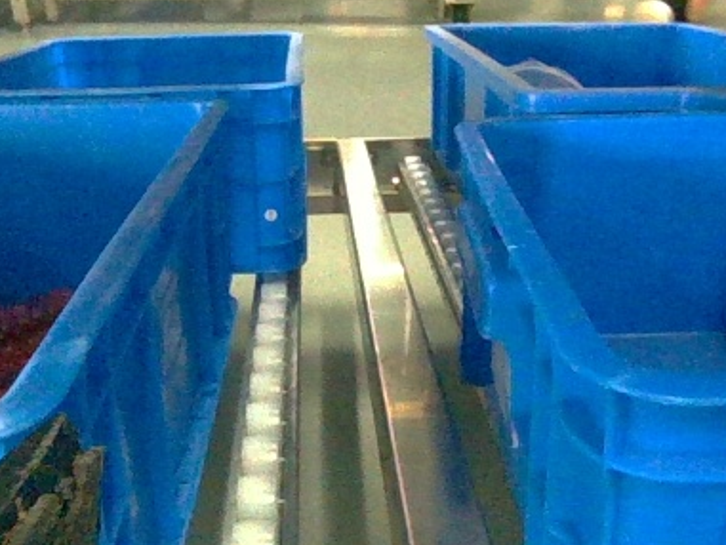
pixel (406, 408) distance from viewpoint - 46.8 centimetres
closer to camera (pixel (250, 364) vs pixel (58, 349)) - Pixel (58, 349)
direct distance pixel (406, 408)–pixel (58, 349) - 28.4 centimetres
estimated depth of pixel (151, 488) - 31.4 centimetres
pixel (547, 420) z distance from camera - 26.5 centimetres
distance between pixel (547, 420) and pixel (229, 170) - 40.5 centimetres
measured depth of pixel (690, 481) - 20.8 centimetres
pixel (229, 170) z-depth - 60.9 centimetres
